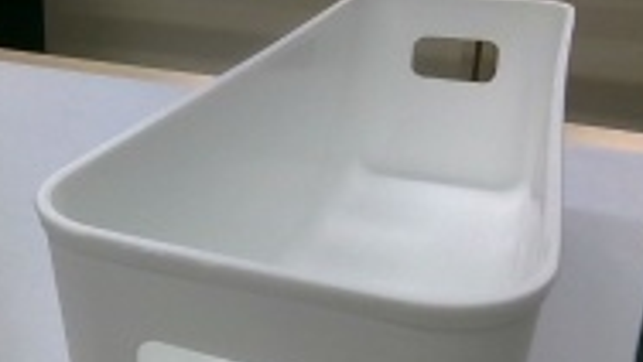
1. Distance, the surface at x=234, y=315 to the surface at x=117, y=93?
about 41.6 cm
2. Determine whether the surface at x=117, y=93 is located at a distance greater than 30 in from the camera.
no
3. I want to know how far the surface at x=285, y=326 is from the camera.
about 12.7 cm
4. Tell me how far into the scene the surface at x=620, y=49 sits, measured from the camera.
about 149.7 cm
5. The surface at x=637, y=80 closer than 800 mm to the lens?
no
